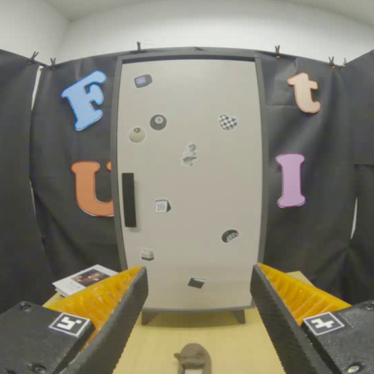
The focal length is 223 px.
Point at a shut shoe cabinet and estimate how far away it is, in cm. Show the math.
Position in the image: (192, 187)
Edge pixels: (112, 185), (264, 185)
Size in the image = 264 - 112 = 152 px
Physical size ≈ 37.2 cm
Distance = focal length · physical size / size in the image = 223 · 37.2 / 152 = 54.6 cm
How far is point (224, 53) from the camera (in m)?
0.480
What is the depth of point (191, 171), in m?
0.519
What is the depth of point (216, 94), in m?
0.494
